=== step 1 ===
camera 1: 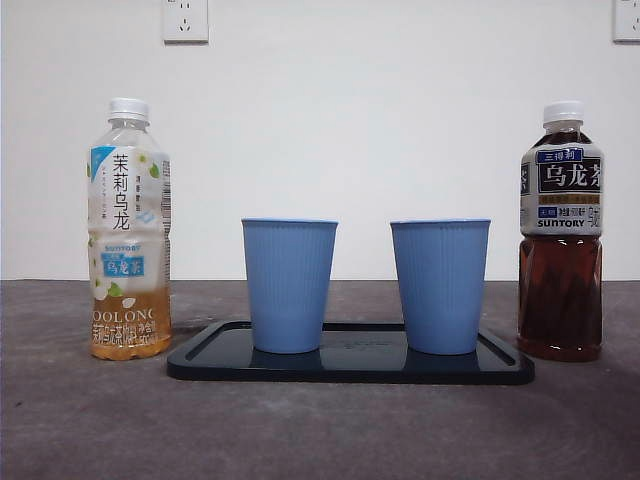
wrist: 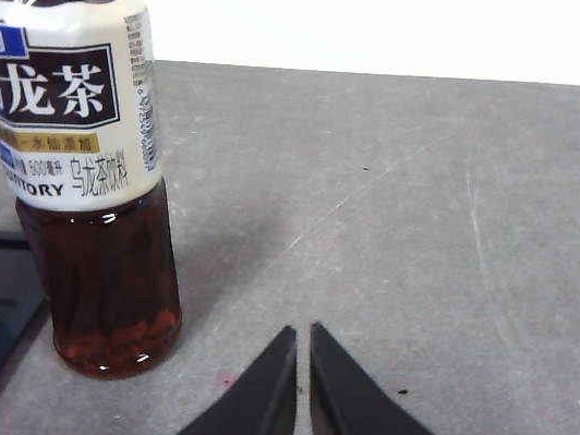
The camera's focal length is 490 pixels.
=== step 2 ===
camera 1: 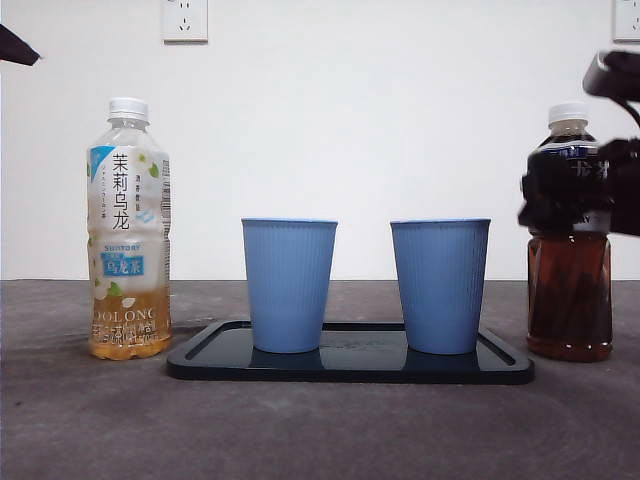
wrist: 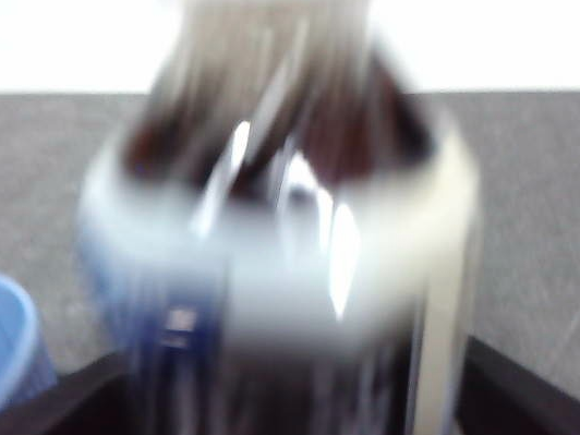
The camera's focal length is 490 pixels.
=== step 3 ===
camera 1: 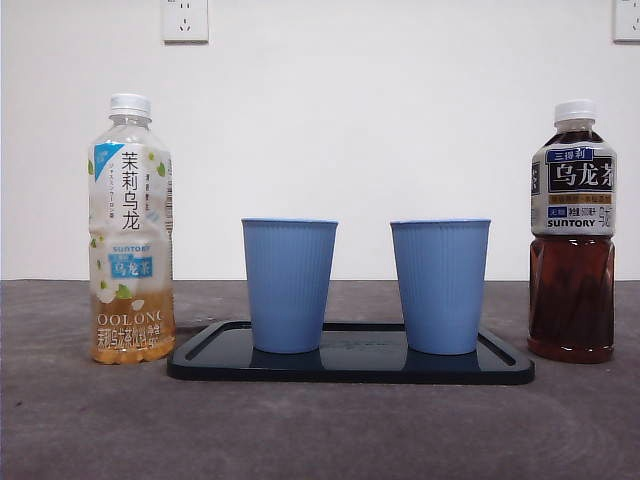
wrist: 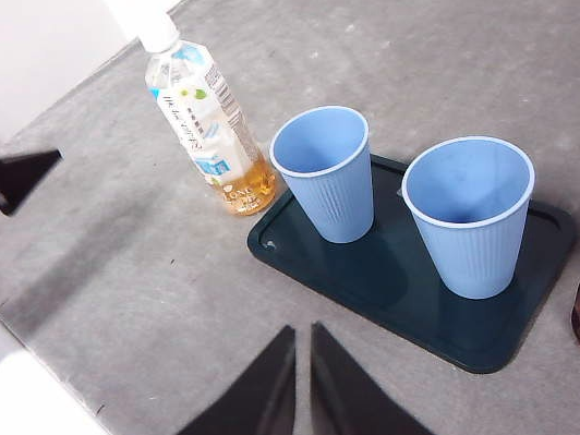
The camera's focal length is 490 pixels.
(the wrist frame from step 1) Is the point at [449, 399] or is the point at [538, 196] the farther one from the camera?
the point at [538, 196]
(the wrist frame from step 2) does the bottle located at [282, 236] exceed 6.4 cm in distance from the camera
yes
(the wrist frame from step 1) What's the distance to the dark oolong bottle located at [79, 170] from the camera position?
roughly 17.6 cm
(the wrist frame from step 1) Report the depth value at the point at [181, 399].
roughly 23.7 cm
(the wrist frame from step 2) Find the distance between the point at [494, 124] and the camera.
roughly 47.7 cm
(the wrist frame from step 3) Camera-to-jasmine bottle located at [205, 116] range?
roughly 44.4 cm
